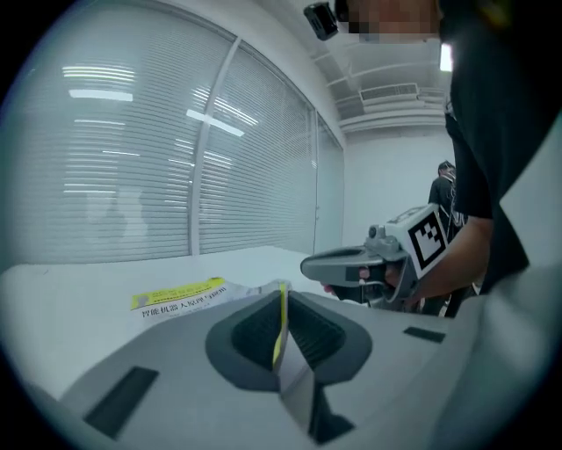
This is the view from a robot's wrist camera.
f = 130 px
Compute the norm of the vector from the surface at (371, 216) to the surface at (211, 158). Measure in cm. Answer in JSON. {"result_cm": 227.2}
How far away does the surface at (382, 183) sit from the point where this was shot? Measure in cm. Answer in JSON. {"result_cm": 181.3}
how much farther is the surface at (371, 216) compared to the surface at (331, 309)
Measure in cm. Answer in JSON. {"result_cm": 185.3}
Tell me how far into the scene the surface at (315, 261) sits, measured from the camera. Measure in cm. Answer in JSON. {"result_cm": 17.3}
